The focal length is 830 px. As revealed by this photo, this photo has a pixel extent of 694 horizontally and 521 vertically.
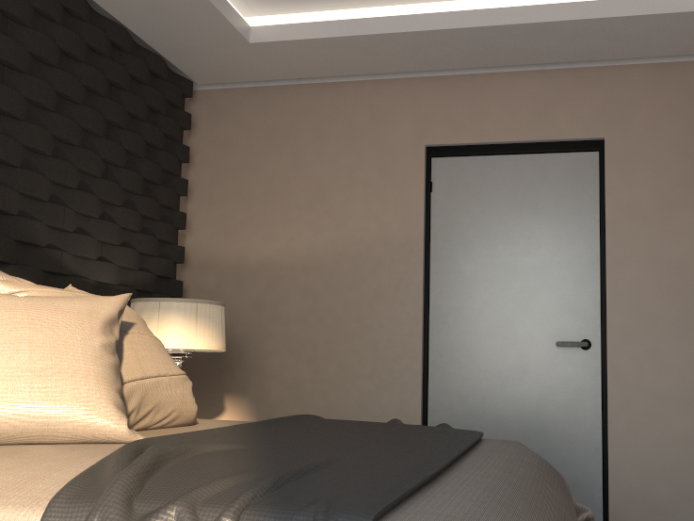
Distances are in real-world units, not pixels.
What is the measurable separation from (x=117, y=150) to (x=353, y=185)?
1.35 meters

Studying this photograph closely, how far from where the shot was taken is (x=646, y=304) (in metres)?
4.30

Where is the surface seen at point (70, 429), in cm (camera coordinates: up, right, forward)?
(-38, -62, 188)

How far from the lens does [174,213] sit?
190 inches

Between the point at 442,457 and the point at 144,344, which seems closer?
the point at 442,457

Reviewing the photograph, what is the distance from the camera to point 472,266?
15.2 feet

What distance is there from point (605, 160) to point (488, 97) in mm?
748

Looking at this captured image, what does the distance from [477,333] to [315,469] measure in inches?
125

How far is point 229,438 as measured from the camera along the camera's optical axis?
6.26ft

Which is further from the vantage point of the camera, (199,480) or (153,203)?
(153,203)

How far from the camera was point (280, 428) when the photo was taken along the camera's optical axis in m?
2.26

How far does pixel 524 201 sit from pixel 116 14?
234cm

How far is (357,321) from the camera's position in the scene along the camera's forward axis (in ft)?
15.5

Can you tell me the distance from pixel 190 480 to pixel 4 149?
2.35 meters

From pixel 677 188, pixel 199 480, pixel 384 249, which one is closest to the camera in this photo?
pixel 199 480

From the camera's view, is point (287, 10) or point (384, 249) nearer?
point (287, 10)

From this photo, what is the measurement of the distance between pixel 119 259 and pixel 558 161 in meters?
2.41

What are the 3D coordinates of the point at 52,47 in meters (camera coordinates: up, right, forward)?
(0.92, -1.27, 3.67)

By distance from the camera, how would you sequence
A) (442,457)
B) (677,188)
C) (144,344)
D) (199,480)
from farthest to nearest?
(677,188) > (144,344) > (442,457) > (199,480)

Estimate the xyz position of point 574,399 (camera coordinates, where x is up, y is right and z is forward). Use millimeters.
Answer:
(-749, 1223, 4380)

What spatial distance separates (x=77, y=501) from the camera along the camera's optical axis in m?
1.37

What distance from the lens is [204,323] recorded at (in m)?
3.80

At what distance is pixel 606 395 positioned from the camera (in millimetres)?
4327
